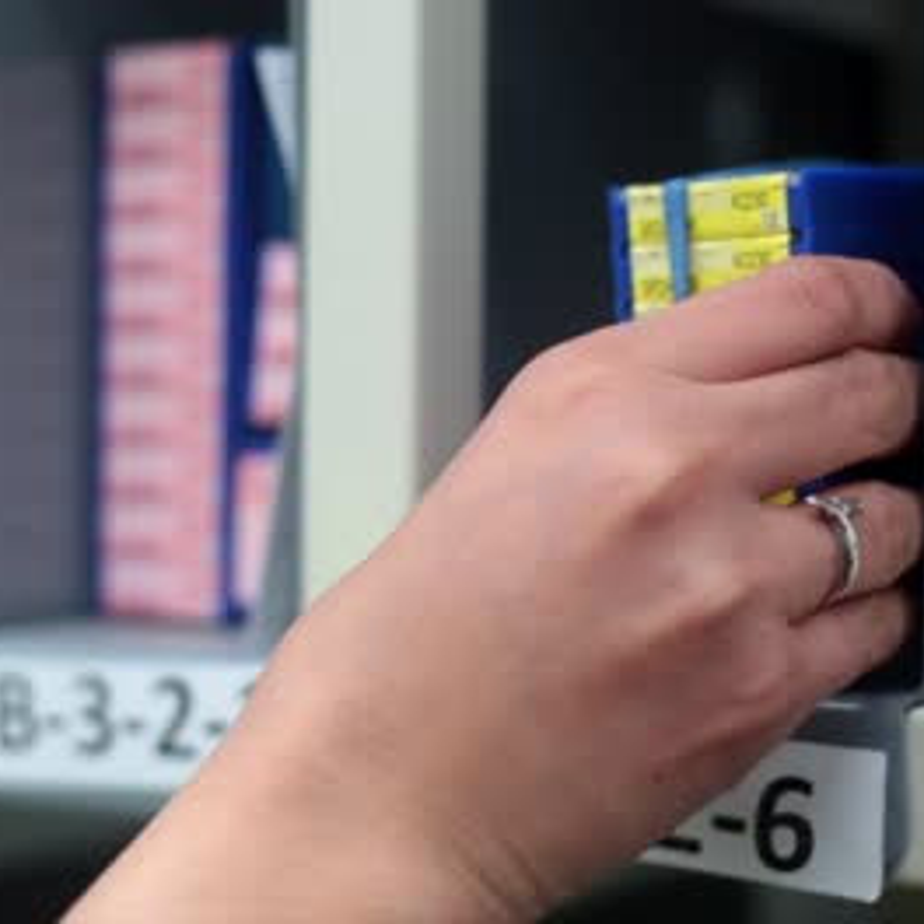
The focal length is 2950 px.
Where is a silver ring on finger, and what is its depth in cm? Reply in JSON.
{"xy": [845, 537], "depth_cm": 61.1}
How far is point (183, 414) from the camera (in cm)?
80.5
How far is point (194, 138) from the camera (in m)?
0.80
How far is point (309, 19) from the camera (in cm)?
69.9
